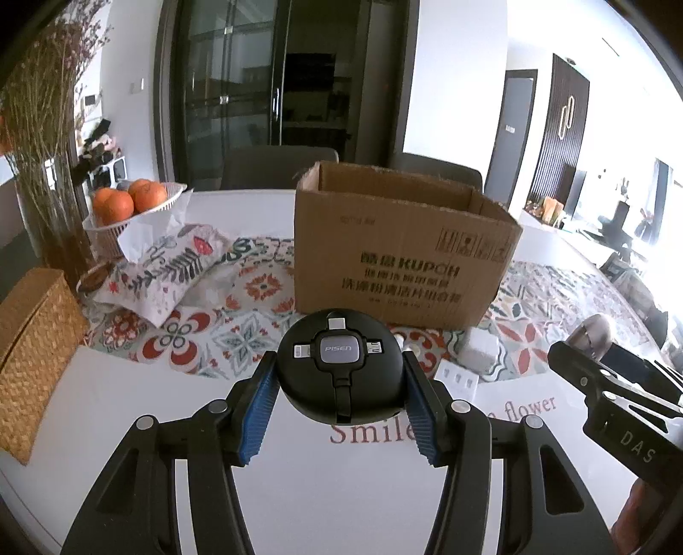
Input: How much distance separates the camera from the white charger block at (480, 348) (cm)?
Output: Its depth is about 25 centimeters.
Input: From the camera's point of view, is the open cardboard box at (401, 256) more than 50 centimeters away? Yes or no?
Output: No.
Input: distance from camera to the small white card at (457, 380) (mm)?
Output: I'd say 232 millimeters.
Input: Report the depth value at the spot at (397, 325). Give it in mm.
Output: Close to 309 millimeters.
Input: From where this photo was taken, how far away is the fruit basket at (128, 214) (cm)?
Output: It's about 35 centimeters away.
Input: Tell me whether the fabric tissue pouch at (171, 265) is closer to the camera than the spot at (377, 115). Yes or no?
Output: Yes.
